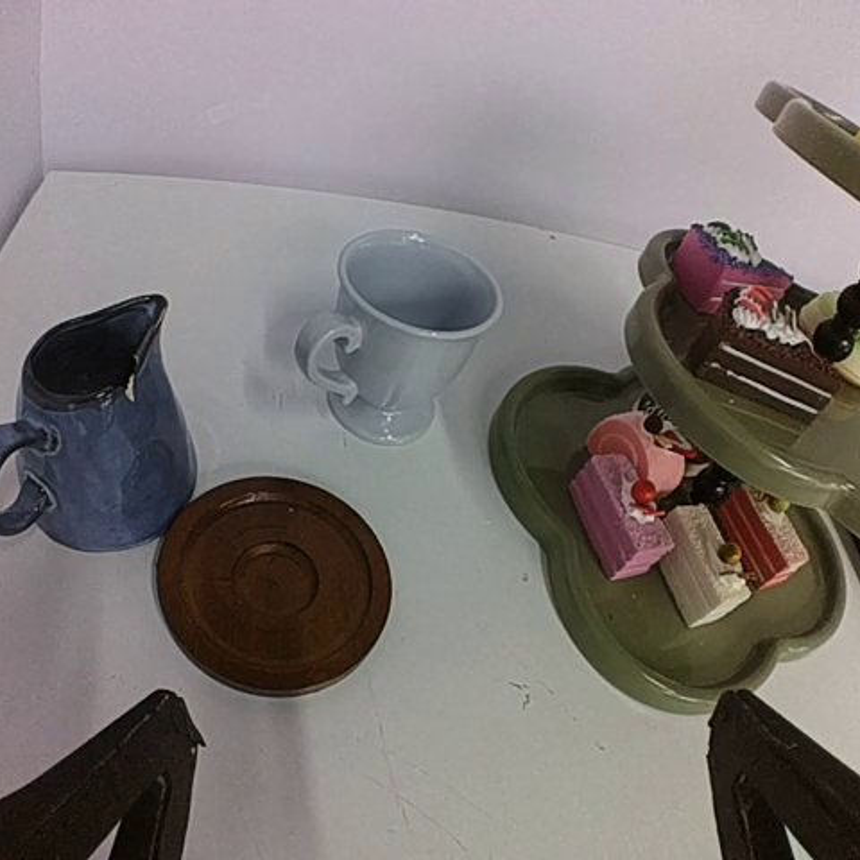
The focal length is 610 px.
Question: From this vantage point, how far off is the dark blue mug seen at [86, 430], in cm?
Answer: It's roughly 21.0 cm from the lens.

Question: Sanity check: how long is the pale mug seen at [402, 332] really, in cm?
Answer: Approximately 11.6 cm.

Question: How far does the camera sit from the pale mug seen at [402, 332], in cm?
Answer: Maybe 27.7 cm.

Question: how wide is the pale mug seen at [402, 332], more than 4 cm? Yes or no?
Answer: yes

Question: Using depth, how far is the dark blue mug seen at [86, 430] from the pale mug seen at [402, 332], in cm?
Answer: Roughly 14.5 cm in a straight line.

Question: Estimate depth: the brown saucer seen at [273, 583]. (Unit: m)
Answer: Its depth is about 0.266 m.

